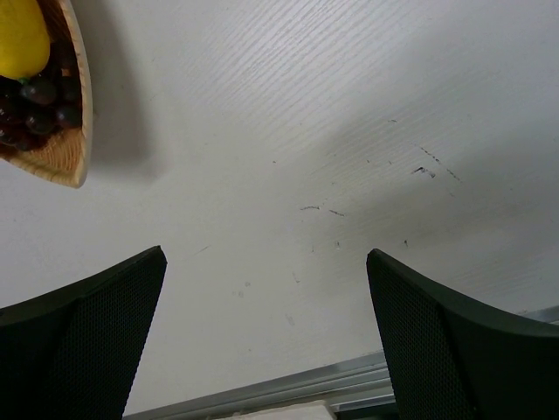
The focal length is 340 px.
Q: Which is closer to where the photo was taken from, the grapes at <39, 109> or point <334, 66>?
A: point <334, 66>
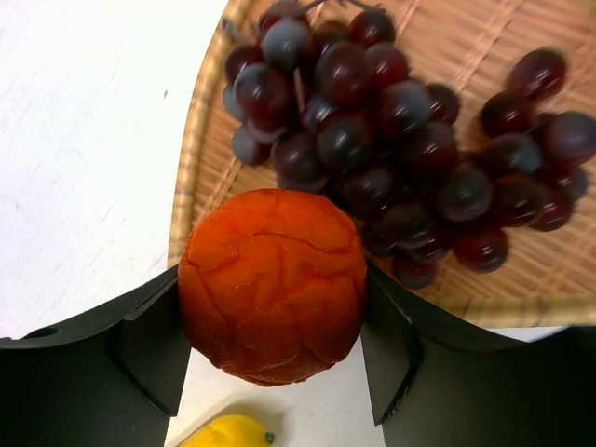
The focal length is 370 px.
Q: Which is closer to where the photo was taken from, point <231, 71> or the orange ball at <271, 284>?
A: orange ball at <271, 284>
